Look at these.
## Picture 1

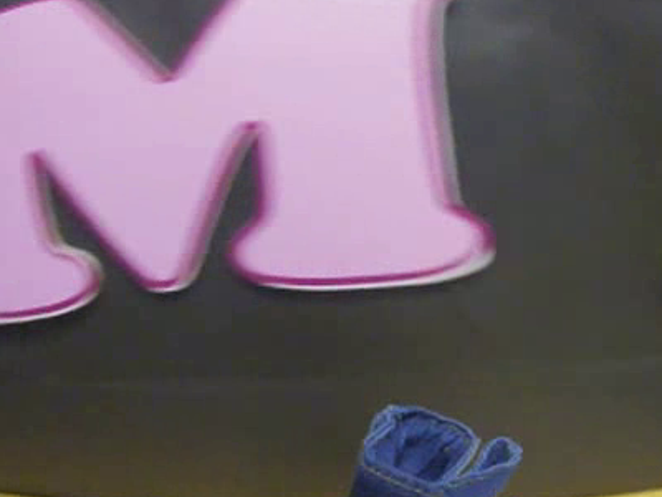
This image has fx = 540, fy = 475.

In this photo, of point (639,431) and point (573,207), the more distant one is point (639,431).
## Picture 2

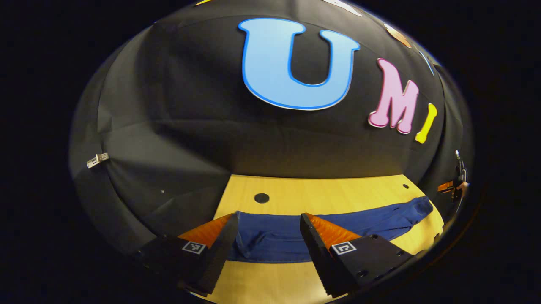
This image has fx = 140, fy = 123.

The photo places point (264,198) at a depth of 45 centimetres.
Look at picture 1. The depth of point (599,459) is 30 centimetres.
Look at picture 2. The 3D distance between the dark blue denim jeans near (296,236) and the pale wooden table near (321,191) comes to 24 centimetres.
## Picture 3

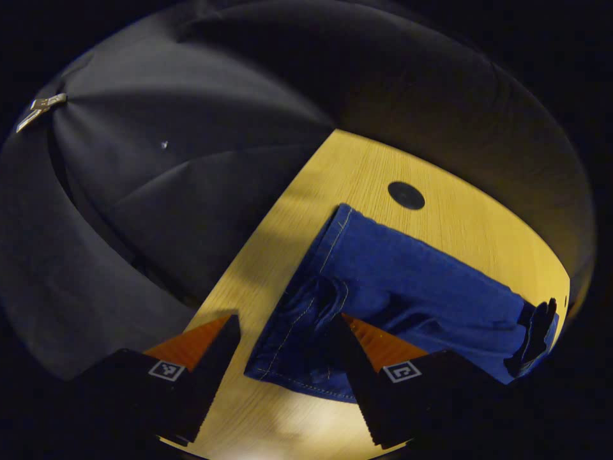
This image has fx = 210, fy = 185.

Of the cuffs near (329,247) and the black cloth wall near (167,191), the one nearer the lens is the cuffs.
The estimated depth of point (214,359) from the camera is 9 centimetres.
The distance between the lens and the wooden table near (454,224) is 23 centimetres.
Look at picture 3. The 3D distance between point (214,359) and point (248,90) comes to 36 centimetres.
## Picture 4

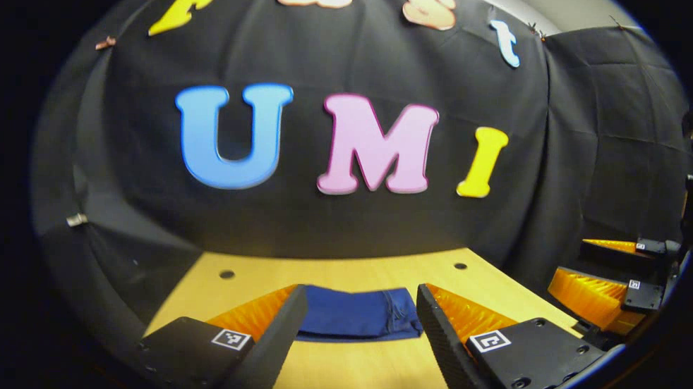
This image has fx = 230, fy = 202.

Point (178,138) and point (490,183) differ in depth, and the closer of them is point (178,138).
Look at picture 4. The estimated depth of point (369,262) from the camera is 81 centimetres.
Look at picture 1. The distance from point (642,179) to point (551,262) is 7 centimetres.
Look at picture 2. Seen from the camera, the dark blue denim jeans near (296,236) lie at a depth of 31 centimetres.
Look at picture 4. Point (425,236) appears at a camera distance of 81 centimetres.
